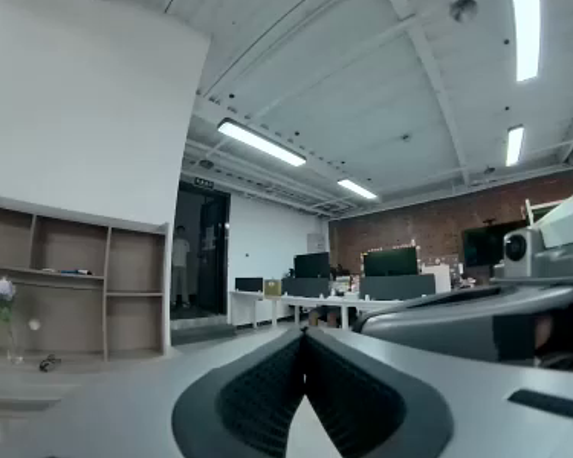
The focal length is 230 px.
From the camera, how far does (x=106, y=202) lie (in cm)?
94.5

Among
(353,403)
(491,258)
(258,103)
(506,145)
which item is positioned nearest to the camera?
(353,403)

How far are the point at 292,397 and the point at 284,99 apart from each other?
2.664 metres

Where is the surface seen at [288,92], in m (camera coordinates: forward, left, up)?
(2.183, 0.001, 1.424)

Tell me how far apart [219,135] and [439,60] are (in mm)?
2639

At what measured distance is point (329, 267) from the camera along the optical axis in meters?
2.860

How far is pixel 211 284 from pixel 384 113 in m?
3.868

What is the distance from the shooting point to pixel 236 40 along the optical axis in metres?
1.578

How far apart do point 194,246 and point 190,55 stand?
343.1 cm

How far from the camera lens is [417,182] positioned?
411.1cm

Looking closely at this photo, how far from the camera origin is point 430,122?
2.506 meters

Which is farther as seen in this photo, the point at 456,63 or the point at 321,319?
the point at 321,319

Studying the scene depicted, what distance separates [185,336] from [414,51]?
441.2 centimetres

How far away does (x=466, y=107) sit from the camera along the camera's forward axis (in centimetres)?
207.2

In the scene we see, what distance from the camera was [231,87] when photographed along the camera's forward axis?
2.124 m

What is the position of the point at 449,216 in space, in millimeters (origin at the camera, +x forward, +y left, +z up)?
(4015, -3304, 256)

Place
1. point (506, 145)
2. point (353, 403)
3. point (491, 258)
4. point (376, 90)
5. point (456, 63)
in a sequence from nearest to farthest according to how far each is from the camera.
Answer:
point (353, 403) → point (456, 63) → point (376, 90) → point (506, 145) → point (491, 258)

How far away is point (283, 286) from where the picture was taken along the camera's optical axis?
10.784 ft

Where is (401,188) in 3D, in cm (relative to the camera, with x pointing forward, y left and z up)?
(432.9, -233.6, 83.2)

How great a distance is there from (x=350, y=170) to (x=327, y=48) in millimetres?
2446

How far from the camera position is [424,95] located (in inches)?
81.51

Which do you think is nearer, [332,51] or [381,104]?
[332,51]

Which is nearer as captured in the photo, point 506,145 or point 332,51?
point 332,51
